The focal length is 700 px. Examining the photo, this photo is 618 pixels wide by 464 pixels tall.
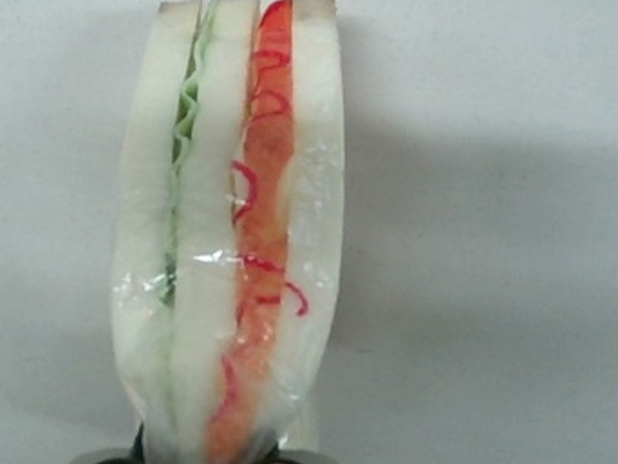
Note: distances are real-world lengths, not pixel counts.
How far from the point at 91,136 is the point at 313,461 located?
5.41 inches

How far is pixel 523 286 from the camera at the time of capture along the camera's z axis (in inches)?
9.60

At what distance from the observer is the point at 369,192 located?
9.13 inches

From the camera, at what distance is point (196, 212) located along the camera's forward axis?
13.1 cm

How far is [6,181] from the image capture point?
0.23 metres

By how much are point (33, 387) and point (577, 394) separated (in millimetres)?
195

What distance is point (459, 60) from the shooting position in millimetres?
219

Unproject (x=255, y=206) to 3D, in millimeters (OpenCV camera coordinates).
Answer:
(-10, -5, 132)

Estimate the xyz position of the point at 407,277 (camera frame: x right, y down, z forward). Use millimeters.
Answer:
(33, 15, 242)

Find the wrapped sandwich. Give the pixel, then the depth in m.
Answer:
[230,277], 0.127 m

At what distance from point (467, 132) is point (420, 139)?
1.5 centimetres

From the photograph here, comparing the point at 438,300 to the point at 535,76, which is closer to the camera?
the point at 535,76

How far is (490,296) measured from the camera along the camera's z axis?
0.24 meters

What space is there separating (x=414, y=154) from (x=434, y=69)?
0.03 metres

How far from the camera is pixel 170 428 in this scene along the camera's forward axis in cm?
12.4

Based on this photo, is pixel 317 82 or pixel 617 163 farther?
pixel 617 163

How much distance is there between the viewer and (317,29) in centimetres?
15.3

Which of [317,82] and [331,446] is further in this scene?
[331,446]
